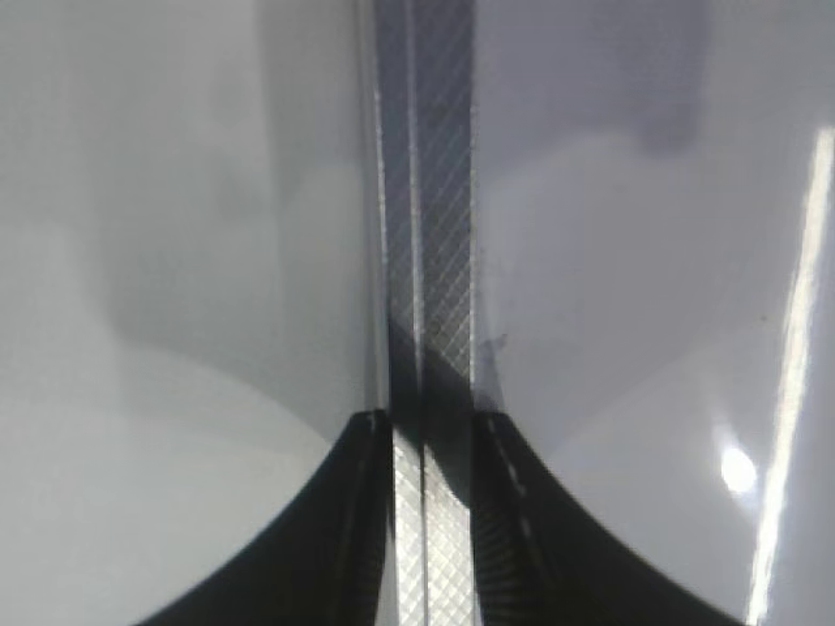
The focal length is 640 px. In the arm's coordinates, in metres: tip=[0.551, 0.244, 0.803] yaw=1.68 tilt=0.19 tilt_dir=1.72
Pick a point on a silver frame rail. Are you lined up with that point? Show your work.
Silver frame rail: at (431, 261)
Spot straight below the gripper: (423, 440)
Error right in the picture: about 0.002 m
Error up in the picture: about 0.036 m
Picture right, in the arm's axes = (cos(yaw), sin(yaw)) = (cos(1.68), sin(1.68)) = (-0.109, 0.994)
Picture up, in the arm's axes = (-sin(yaw), cos(yaw)) = (-0.994, -0.109)
Move = error right * picture right + error up * picture up = 0.002 * (-0.109, 0.994) + 0.036 * (-0.994, -0.109) = (-0.036, -0.002) m
Target = tip + move = (0.551, 0.244) + (-0.036, -0.002) = (0.515, 0.242) m
Distance to move = sqrt((-0.036)^2 + (-0.002)^2) = 0.036 m
Lined up (within 0.02 m)? 0.036 >= 0.02, so no
